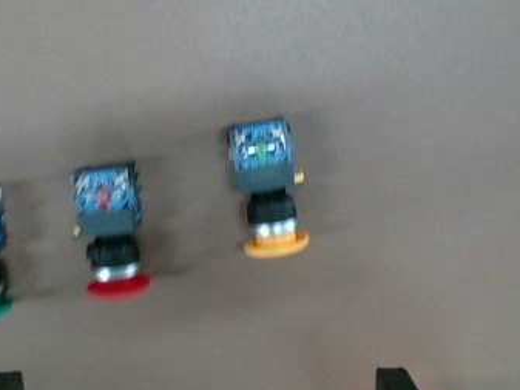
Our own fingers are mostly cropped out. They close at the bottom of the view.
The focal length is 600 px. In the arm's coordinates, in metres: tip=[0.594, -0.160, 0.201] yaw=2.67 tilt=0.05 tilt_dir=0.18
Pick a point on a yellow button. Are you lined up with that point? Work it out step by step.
Yellow button: at (267, 195)
Spot straight below the gripper: (232, 208)
Error right in the picture ≈ 0.022 m
Error up in the picture ≈ 0.012 m
Picture right, in the arm's axes = (cos(yaw), sin(yaw)) = (cos(2.67), sin(2.67)) = (-0.891, 0.454)
Picture up, in the arm's axes = (-sin(yaw), cos(yaw)) = (-0.454, -0.891)
Move = error right * picture right + error up * picture up = 0.022 * (-0.891, 0.454) + 0.012 * (-0.454, -0.891) = (-0.025, -0.001) m
New position = tip + move = (0.594, -0.160) + (-0.025, -0.001) = (0.569, -0.161) m
Distance to move = sqrt((-0.025)^2 + (-0.001)^2) = 0.025 m
Lined up (within 0.02 m)? 0.025 >= 0.02, so no
